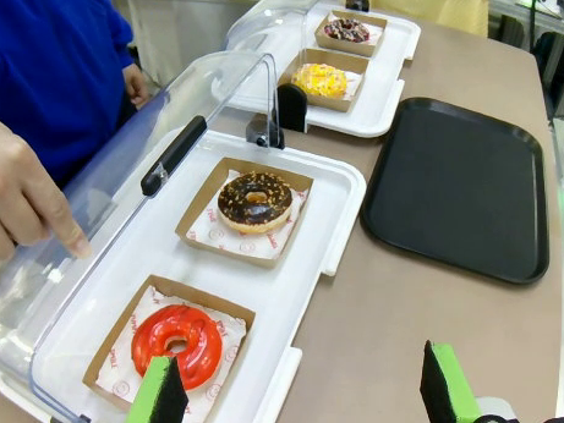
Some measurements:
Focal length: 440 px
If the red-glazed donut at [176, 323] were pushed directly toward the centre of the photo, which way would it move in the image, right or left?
right
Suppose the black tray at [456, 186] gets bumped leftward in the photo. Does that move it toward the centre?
yes
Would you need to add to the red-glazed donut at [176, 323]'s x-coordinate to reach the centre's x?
yes
